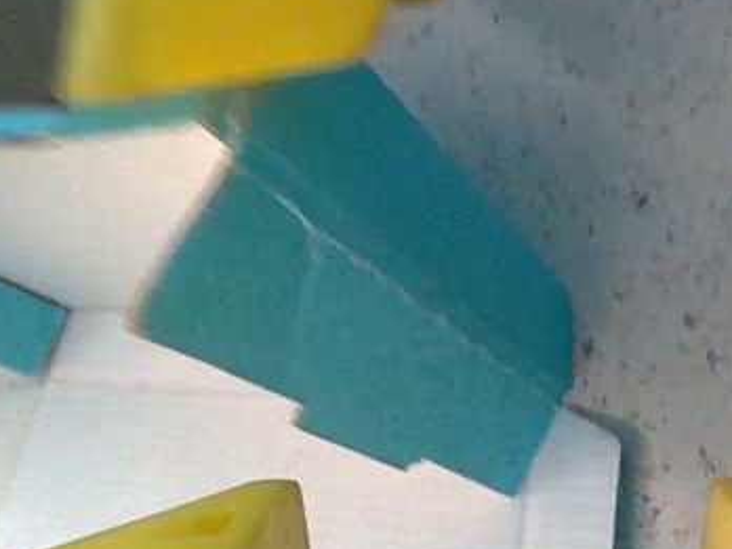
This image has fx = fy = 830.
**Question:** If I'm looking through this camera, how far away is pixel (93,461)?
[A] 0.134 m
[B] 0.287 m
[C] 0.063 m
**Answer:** [B] 0.287 m

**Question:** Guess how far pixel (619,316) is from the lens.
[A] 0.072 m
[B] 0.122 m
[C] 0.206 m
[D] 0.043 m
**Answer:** [C] 0.206 m

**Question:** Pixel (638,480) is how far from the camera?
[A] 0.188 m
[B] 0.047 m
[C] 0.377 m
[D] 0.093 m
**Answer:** [A] 0.188 m

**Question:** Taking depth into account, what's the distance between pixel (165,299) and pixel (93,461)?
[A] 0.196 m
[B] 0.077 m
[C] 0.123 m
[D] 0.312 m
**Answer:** [A] 0.196 m

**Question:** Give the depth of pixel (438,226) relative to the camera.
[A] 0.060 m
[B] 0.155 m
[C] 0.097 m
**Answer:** [B] 0.155 m

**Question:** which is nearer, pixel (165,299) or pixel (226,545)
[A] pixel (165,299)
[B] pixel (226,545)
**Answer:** [B] pixel (226,545)

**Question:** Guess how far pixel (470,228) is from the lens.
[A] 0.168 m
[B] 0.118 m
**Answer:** [A] 0.168 m

